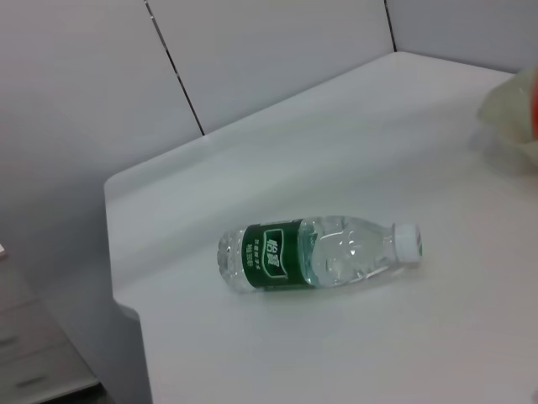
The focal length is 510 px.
(1) Am I right that the bottle at [328, 252] is wider than 10 cm? Write 1 for yes and 0 for no.
Solution: 0
(2) How big is the bottle at [328, 252] along its longest side? (Unit: centimeters)
Solution: 18 cm.
